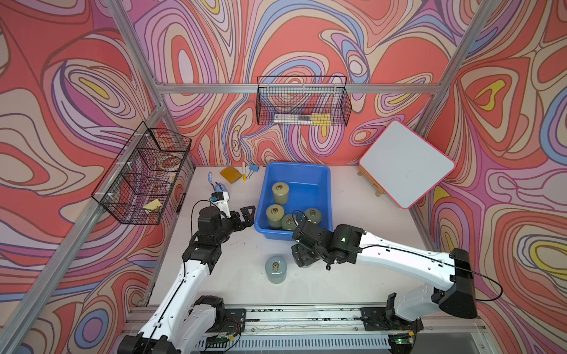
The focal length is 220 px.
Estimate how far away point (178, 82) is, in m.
0.90
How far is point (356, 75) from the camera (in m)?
0.90
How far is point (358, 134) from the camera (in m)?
1.12
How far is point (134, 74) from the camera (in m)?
0.80
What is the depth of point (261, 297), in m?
0.81
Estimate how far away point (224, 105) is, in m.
0.99
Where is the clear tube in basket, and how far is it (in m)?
(293, 119), 0.836 m
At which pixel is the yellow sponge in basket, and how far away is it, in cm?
(156, 203), 72.7 cm
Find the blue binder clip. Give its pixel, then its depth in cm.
(252, 168), 120.9 cm
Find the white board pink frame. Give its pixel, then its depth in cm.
(406, 170), 97.8 cm
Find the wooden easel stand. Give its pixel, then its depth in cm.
(362, 170), 113.2 cm
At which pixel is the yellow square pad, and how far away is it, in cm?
(230, 173), 118.0 cm
